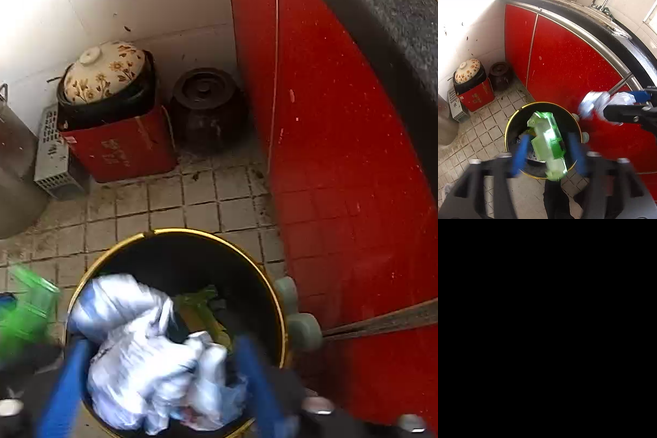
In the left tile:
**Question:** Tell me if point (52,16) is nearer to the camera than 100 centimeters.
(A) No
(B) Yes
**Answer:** B

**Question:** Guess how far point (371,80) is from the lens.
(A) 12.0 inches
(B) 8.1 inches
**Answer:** B

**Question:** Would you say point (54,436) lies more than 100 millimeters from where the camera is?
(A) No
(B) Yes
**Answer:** A

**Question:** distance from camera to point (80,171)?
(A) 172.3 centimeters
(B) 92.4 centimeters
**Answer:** B

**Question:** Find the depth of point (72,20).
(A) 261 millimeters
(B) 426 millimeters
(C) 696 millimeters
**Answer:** C

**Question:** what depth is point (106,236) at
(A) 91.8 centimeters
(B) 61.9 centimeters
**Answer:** A

